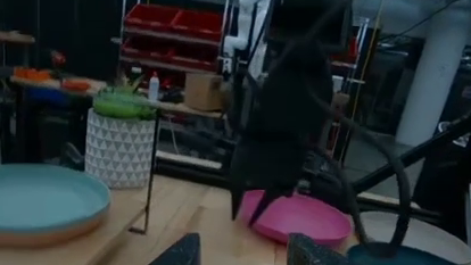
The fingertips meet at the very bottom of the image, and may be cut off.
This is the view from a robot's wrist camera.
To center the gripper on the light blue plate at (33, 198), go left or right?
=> Left.
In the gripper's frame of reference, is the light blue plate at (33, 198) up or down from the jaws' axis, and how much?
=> 11.1 centimeters down.
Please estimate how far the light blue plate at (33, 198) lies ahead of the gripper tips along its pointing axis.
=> 32.6 centimeters.
